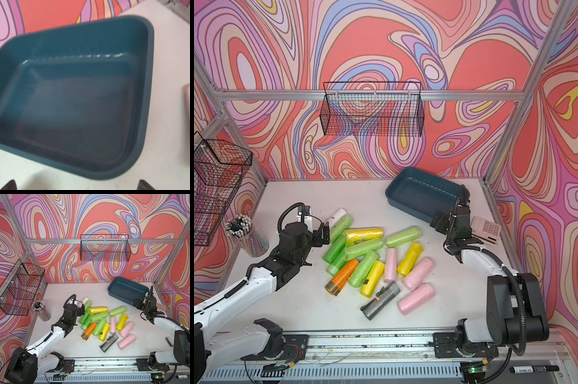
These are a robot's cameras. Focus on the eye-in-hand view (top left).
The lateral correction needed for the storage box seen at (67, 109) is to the left.
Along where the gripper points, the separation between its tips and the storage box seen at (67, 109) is 18.3 centimeters.
